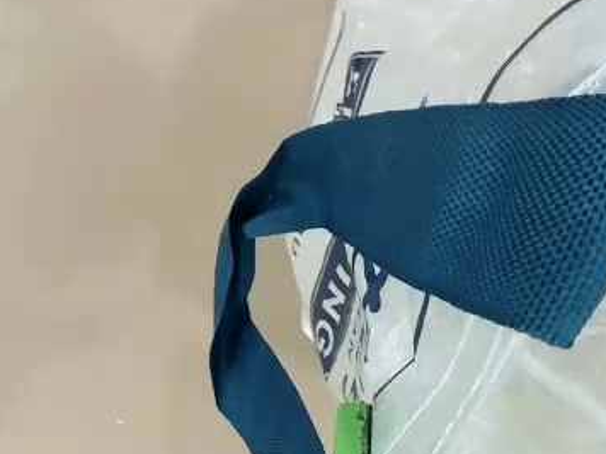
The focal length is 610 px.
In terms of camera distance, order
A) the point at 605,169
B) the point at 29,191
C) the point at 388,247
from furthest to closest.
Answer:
the point at 29,191 > the point at 388,247 > the point at 605,169

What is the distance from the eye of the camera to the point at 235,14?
341 millimetres

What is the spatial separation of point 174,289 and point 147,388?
6.9 centimetres

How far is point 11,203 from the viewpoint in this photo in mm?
335

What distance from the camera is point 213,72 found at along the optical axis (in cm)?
34.7

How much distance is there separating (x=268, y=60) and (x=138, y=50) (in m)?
0.075

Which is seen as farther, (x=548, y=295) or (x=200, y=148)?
(x=200, y=148)

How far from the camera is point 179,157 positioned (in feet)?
1.161

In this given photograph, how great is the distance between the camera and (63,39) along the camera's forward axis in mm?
322

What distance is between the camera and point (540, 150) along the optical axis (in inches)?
3.28

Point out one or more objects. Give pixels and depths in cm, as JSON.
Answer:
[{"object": "navy strap", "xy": [497, 223], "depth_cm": 9.0}]

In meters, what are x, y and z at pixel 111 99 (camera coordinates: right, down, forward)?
(-0.110, -0.073, 0.337)

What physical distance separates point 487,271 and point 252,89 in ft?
0.931

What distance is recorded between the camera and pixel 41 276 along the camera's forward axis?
349 mm

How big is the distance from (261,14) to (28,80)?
13.9cm

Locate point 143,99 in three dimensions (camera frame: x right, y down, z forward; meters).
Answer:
(-0.092, -0.073, 0.341)

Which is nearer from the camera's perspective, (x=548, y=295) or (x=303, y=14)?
(x=548, y=295)

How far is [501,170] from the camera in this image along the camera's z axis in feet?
0.292
